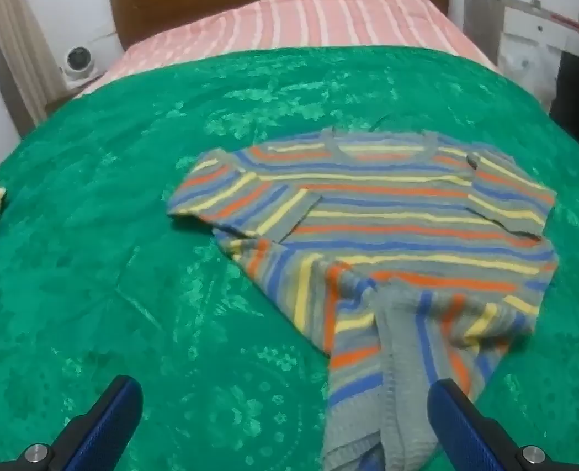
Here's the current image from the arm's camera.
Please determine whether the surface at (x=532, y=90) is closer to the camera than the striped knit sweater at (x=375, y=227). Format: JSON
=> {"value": false}
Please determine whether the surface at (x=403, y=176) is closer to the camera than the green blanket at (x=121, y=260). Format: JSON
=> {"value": false}
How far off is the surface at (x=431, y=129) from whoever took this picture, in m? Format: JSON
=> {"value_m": 0.491}
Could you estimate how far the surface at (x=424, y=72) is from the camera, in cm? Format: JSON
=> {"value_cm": 72.0}
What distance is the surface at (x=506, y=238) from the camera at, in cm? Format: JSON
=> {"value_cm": 30.2}
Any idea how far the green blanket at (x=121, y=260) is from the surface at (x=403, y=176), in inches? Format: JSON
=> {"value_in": 13.0}
